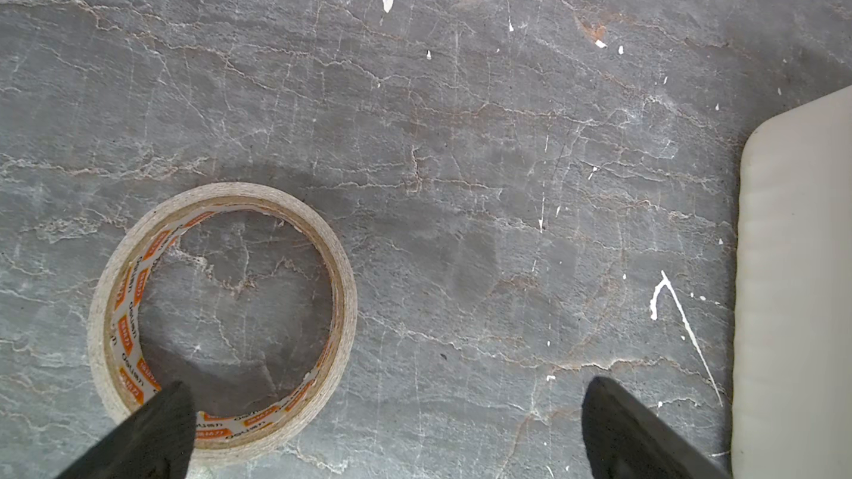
> Is the bin seen at 802,274 less than 10 cm from the gripper's fingertips? Reply YES or NO.
NO
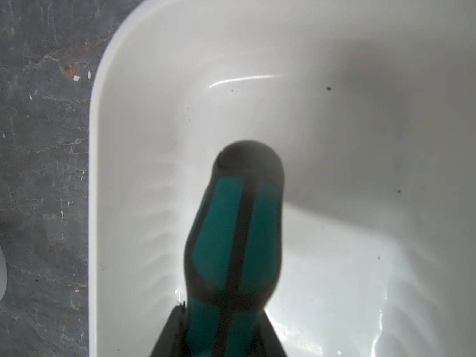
> Is the white bin seen at 95,155 less than 4.2 cm from the gripper's fingertips? Reply YES or NO.
NO
